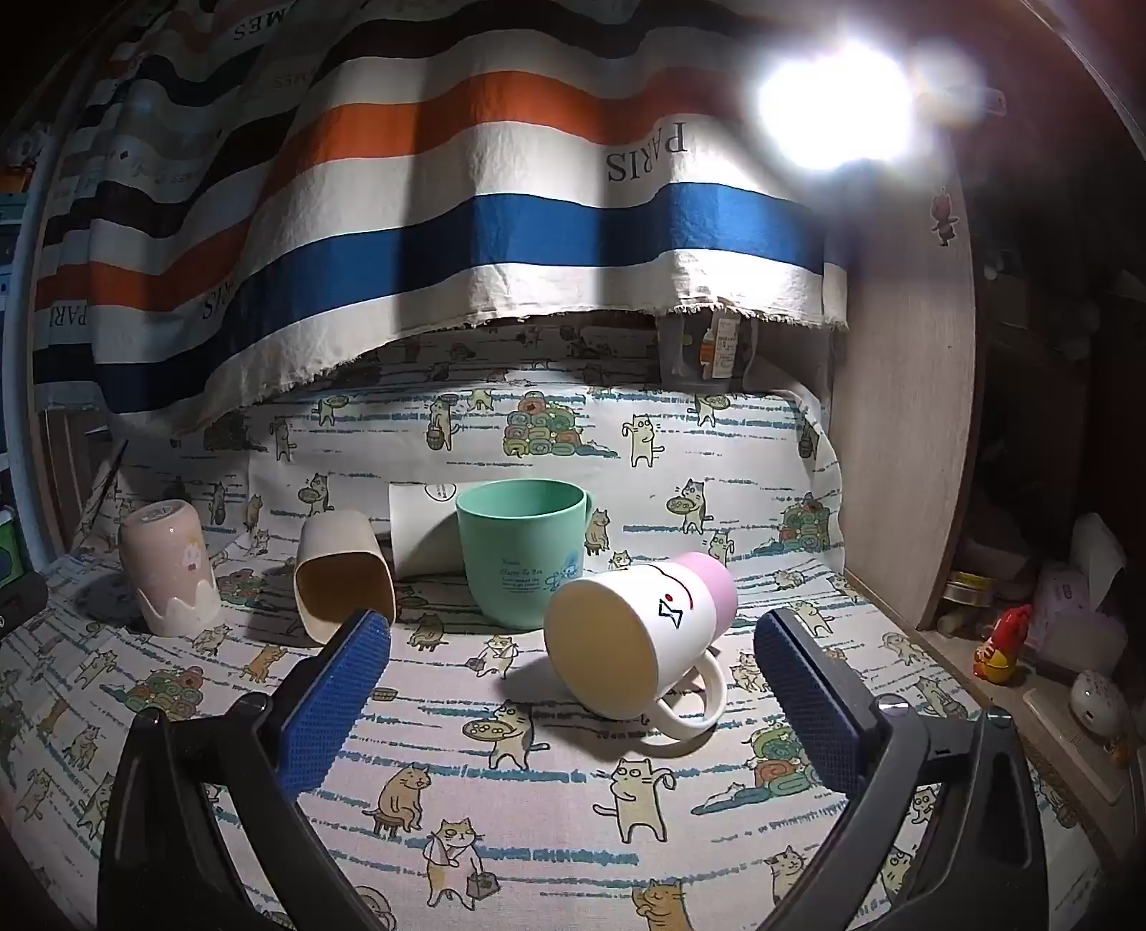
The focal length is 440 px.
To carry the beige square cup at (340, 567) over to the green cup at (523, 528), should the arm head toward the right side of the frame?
Yes.
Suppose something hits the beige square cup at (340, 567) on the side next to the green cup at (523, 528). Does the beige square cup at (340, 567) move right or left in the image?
Left.
